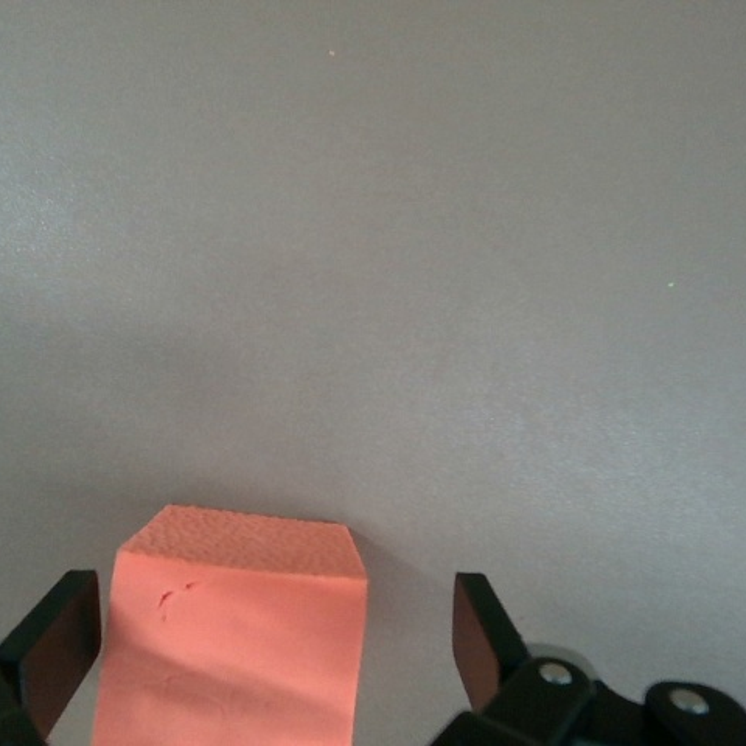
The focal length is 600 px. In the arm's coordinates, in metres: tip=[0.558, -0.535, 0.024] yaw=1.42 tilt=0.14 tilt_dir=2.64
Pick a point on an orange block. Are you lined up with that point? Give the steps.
Orange block: pixel (235, 633)
Where the gripper would land: (276, 607)
Gap right in the image: about -0.008 m
Gap up in the image: about 0.006 m (measured parallel to the ground, though from here the point appears below the landing spot)
Image right, in the arm's axes = (cos(yaw), sin(yaw)) = (cos(1.42), sin(1.42)) = (0.150, 0.989)
Image up, in the arm's axes = (-sin(yaw), cos(yaw)) = (-0.989, 0.150)
Move = gap right * image right + gap up * image up = -0.008 * (0.150, 0.989) + 0.006 * (-0.989, 0.150) = (-0.007, -0.007) m
Target = tip + move = (0.558, -0.535) + (-0.007, -0.007) = (0.551, -0.542) m
Length of the move = sqrt((-0.007)^2 + (-0.007)^2) = 0.010 m
Lined up (within 0.02 m)? 0.010 < 0.02, so yes
